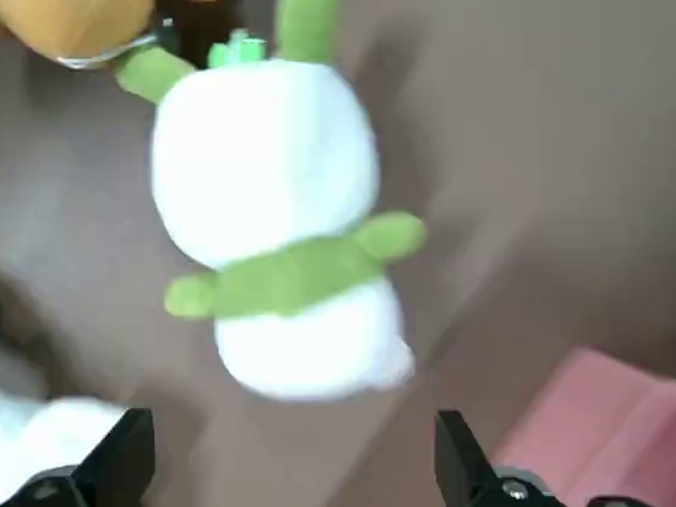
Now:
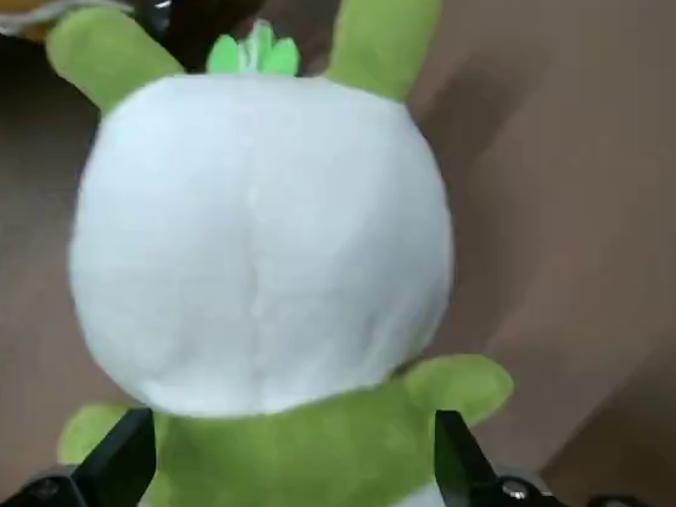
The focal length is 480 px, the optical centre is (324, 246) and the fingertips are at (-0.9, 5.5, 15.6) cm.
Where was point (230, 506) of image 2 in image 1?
[262, 301]
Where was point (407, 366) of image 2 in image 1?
[357, 227]
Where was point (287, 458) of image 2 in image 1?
[288, 271]
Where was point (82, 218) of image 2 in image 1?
[155, 165]
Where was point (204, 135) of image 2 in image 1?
[218, 103]
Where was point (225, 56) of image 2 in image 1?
[219, 56]
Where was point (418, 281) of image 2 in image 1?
[352, 171]
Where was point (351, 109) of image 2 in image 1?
[295, 77]
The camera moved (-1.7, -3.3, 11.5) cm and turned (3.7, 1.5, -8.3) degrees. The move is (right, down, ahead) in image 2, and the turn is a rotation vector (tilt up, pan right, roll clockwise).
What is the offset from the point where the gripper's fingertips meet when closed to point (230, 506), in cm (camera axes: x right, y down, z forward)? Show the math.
Same point in image 1: (262, 301)
Lens distortion: small
Without the rotation = (262, 301) rotated by (-3.7, -1.5, 8.3) degrees = (239, 322)
Shift in y = 322 − 506 = -184 px
Pixels from centre = 322 − 246 = 76 px
Depth = (focal length × move down − pixels from centre × move ahead) / shift = (480 × (-3.3) − 76 × 11.5) / (-184) = (-1584 − 874) / (-184) = -2458 / (-184) = 13.4 cm
Right of the camera = (x − centre x) × depth / focal length = (230 − 324) × 13.4 / 480 = -2.6 cm
Down from the camera = (y − centre y) × depth / focal length = (506 − 246) × 13.4 / 480 = 7.3 cm
Offset = (right, down, depth) − fingertips = (-2.6, 7.3, 13.4) − (-0.9, 5.5, 15.6) = (-1.7, 1.8, -2.2) cm
Is that point where the fingertips would close? maybe
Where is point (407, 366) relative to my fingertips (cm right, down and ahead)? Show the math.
Same point in image 1: (357, 227)
Lens distortion: small
Without the rotation = (357, 227) rotated by (-3.7, -1.5, 8.3) degrees = (345, 262)
Shift in y = 262 − 366 = -104 px
Pixels from centre = 262 − 246 = 16 px
Depth = (focal length × move down − pixels from centre × move ahead) / shift = (480 × (-3.3) − 16 × 11.5) / (-104) = (-1584 − 184) / (-104) = -1768 / (-104) = 17.0 cm
Right of the camera = (x − centre x) × depth / focal length = (407 − 324) × 17.0 / 480 = 2.9 cm
Down from the camera = (y − centre y) × depth / focal length = (366 − 246) × 17.0 / 480 = 4.2 cm
Offset = (right, down, depth) − fingertips = (2.9, 4.2, 17.0) − (-0.9, 5.5, 15.6) = (3.8, -1.3, 1.4) cm
Is that point where the fingertips would close? maybe
